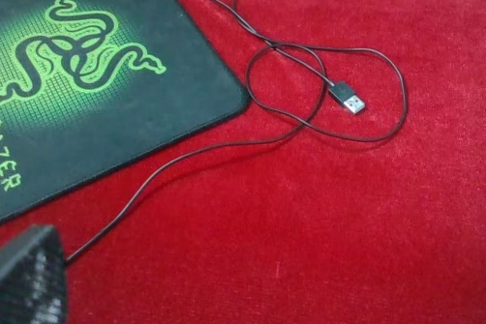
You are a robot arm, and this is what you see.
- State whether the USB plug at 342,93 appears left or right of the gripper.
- Right for the USB plug at 342,93.
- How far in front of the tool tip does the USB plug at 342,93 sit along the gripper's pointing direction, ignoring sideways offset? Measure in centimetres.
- About 33.6 cm, forward only.
